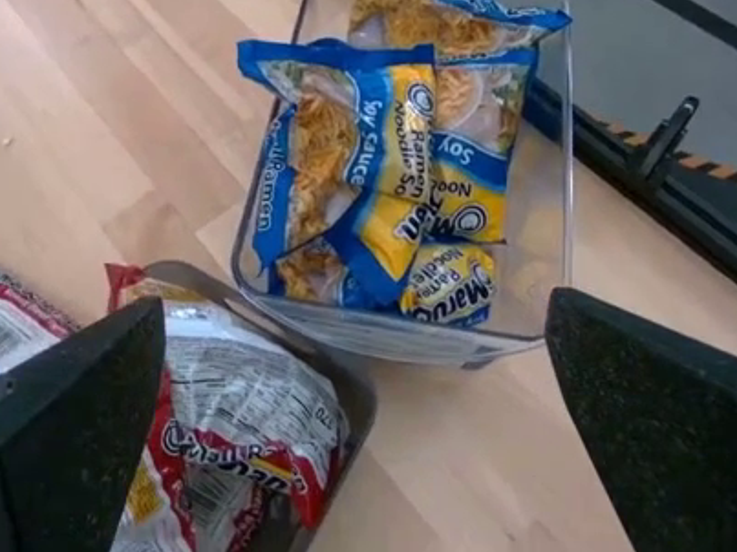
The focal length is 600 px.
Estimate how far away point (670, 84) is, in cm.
150.1
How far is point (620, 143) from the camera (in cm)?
39.1
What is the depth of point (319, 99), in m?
0.29
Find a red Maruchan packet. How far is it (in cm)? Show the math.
Pixel: (255, 428)
Edges: (179, 456), (247, 329)
Size in pixels = sqrt((247 - 179)^2 + (456 - 329)^2) = 144 px
Physical size ≈ 6.1 cm
Depth = focal length * physical size / size in pixels = 600 * 6.1 / 144 = 25.4 cm
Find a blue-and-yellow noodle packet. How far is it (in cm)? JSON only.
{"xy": [450, 291], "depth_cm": 31.3}
